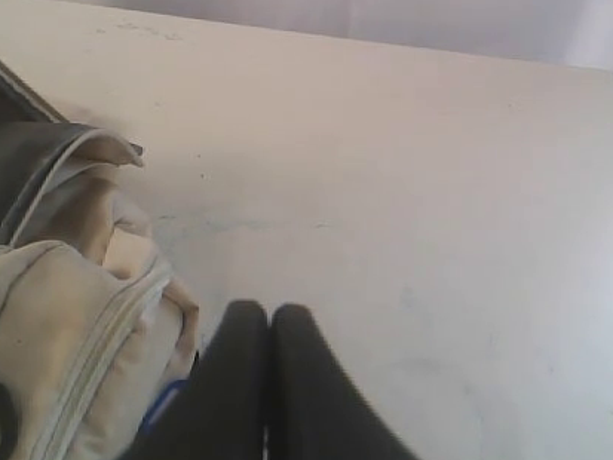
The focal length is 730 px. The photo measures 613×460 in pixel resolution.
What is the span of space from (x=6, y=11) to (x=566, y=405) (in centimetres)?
61.7

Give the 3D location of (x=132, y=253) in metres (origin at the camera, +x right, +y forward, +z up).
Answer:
(-0.096, 0.403, -0.013)

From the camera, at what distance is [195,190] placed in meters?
0.593

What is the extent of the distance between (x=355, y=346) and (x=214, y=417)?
44.3 centimetres

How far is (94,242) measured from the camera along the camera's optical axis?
0.427 metres

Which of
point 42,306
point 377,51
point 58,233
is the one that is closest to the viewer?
point 42,306

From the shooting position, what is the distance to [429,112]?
2.190 feet

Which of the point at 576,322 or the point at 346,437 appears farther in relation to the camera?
the point at 576,322

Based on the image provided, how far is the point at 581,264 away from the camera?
0.577m

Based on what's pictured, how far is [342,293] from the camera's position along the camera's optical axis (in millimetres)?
546

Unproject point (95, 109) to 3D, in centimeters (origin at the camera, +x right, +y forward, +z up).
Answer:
(-18.9, 64.1, 10.8)

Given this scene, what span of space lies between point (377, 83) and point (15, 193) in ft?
1.239

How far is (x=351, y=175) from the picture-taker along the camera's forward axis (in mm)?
615

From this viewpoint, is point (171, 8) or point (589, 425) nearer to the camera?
point (589, 425)

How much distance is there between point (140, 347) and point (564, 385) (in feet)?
0.995

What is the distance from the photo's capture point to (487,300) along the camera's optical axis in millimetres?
552

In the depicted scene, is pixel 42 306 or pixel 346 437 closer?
pixel 346 437

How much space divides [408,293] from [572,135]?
0.769 ft

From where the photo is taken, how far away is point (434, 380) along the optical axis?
1.673 ft

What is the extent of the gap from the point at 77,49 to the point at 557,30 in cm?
49.0

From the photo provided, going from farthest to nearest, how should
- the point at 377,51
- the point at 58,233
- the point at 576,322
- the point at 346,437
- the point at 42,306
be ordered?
the point at 377,51
the point at 576,322
the point at 58,233
the point at 42,306
the point at 346,437

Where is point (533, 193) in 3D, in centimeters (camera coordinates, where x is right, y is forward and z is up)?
(18.7, 61.7, 3.1)

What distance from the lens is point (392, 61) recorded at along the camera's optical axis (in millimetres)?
707
